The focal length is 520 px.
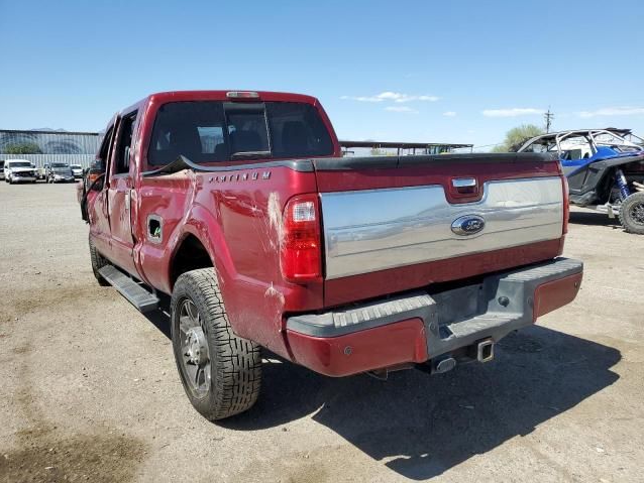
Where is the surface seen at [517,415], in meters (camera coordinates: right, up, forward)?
(1.23, -1.10, 3.28)

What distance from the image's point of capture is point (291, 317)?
247 cm

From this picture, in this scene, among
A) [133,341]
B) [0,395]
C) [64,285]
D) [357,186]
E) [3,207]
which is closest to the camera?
[357,186]

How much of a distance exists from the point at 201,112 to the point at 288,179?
244 centimetres

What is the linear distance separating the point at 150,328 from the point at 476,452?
3428 millimetres

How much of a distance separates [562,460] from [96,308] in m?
4.91

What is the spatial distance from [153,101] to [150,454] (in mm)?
2732

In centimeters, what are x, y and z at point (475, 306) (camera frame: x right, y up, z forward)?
(91, -38, 310)

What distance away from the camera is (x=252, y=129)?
15.4ft

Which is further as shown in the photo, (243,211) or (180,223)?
(180,223)

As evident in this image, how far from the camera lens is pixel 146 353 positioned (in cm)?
449

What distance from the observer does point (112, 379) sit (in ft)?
13.0

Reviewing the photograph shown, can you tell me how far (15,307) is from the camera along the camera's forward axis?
19.4 ft

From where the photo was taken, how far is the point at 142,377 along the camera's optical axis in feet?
13.1

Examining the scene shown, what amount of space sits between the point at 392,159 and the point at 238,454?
1.83 metres

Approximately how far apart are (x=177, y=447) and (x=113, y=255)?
2.71 meters

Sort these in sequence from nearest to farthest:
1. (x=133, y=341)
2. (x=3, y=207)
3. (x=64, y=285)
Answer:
(x=133, y=341), (x=64, y=285), (x=3, y=207)

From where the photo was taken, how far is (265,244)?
2.51m

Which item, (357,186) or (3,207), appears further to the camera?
(3,207)

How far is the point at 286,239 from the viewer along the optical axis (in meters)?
2.37

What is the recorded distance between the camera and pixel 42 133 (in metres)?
59.9

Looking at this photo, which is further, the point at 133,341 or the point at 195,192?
the point at 133,341

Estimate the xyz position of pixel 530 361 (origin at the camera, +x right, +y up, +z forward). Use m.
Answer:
(1.65, -0.95, 4.14)
